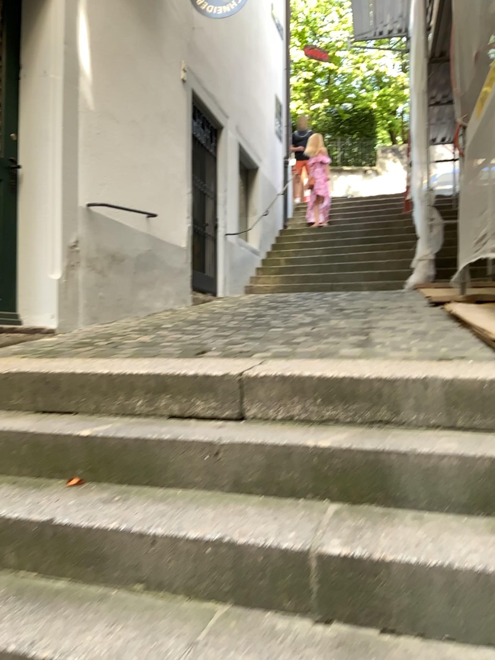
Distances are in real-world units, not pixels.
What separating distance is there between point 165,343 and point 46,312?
1.17 m

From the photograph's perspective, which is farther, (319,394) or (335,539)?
(319,394)

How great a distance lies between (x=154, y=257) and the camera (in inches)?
196

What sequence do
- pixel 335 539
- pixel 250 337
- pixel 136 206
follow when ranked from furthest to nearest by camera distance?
pixel 136 206
pixel 250 337
pixel 335 539

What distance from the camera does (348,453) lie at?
1.52 meters

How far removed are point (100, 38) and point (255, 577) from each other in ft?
13.7

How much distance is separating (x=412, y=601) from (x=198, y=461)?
71cm

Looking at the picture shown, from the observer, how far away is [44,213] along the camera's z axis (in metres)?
3.63

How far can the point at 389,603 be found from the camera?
1208 millimetres

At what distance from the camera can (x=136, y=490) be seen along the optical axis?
168 centimetres

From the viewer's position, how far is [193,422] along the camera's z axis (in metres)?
1.81

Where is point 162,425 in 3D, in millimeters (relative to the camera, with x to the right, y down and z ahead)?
(-279, 315, 1782)

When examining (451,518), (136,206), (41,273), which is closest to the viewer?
(451,518)

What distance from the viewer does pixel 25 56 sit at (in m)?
3.66

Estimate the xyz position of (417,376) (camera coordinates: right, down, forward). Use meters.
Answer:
(0.53, 0.15, 1.73)

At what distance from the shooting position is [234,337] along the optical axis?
287 cm

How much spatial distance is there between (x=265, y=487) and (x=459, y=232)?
3.09 m

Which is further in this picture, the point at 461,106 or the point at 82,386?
the point at 461,106

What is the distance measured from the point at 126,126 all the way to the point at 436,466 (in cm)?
401

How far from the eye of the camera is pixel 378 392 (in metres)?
1.75

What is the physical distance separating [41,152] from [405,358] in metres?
2.85

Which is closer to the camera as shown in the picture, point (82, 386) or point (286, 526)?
point (286, 526)

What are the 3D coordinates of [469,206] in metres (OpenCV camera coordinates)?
(1.55, -0.85, 3.85)
